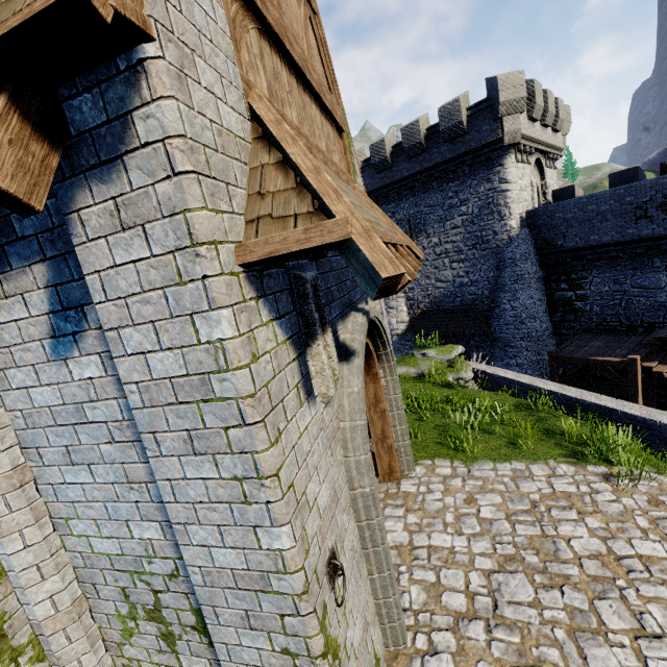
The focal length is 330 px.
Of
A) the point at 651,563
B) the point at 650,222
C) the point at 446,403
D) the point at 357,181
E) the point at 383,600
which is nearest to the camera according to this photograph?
the point at 383,600

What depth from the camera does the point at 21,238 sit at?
97.0 inches

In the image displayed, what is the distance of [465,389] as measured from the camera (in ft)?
33.0

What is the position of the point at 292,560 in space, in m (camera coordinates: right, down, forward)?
(-0.28, 1.55, 2.28)

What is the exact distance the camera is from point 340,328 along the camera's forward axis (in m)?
4.26

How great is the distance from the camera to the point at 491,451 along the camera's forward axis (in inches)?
292

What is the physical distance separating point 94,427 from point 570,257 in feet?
73.5

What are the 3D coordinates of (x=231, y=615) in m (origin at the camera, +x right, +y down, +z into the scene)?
(-0.78, 2.16, 2.55)

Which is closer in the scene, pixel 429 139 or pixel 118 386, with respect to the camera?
pixel 118 386

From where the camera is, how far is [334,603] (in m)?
2.73

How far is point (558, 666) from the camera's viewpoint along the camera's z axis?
142 inches

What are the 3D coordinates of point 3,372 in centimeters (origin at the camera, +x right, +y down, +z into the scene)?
(-285, 34, 288)

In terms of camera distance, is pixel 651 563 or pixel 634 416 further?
pixel 634 416

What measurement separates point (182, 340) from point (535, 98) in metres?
23.4

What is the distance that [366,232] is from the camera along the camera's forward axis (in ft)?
6.21

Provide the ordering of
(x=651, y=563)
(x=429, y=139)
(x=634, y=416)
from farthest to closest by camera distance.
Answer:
(x=429, y=139)
(x=634, y=416)
(x=651, y=563)

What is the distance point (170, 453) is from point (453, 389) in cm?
1013

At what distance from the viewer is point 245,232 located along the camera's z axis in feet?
7.29

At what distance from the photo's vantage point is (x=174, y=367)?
2.12 meters

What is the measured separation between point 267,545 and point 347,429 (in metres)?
1.54

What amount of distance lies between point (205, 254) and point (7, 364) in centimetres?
237

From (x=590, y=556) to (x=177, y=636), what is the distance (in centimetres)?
532

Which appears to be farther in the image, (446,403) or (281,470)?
(446,403)
